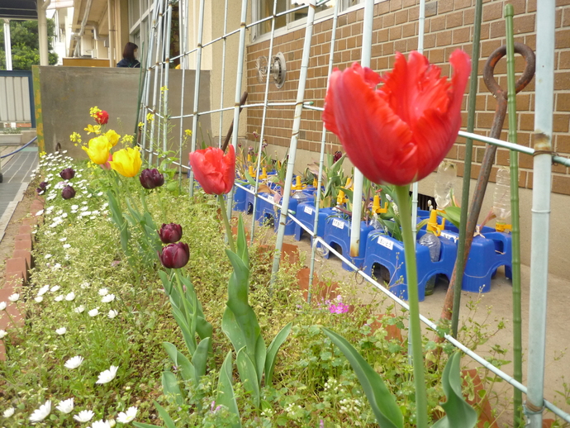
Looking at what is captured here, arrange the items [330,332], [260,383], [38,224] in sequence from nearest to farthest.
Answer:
[330,332] < [260,383] < [38,224]

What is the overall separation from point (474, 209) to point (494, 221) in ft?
5.41

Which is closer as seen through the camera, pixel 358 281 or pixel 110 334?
pixel 110 334

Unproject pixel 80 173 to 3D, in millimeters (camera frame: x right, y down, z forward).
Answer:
(-2074, -415, 5500)

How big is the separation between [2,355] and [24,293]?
56 cm

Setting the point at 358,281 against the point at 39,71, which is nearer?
the point at 358,281

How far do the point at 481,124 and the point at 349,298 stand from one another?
1683 millimetres

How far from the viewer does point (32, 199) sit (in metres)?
5.57

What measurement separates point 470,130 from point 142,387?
4.09ft

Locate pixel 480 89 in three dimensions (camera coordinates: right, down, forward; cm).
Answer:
(112, -71, 310)

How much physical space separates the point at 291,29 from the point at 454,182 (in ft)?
9.53

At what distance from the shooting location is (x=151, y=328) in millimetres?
1995

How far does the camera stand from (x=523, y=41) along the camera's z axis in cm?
277

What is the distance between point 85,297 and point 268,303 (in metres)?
0.77

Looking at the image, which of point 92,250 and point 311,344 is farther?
point 92,250

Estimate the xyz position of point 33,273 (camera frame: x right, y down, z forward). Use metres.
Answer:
(-1.17, 0.28, 2.53)

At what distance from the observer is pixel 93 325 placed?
1935 millimetres

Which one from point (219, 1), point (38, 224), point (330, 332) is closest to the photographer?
point (330, 332)

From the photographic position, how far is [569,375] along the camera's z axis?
1.69 m

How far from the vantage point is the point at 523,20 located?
2770 mm

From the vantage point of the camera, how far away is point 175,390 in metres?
1.46

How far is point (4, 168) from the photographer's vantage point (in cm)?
846

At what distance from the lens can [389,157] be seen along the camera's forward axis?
2.02 ft
